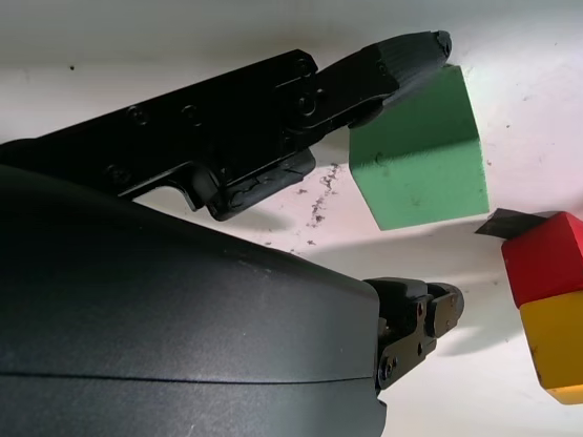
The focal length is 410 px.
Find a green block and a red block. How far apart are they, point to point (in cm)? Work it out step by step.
Green block: at (416, 159), depth ≈ 14.9 cm
Red block: at (561, 257), depth ≈ 23.7 cm
Offset in the image plane ≈ 11.2 cm
Depth offset = 23.7 − 14.9 = 8.8 cm
Total distance = √(offset in the image plane² + depth offset²) = √(11.2² + 8.8²) = 14.2 cm
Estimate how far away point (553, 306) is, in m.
0.230
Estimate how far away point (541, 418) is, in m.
0.659
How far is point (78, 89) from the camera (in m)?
0.189
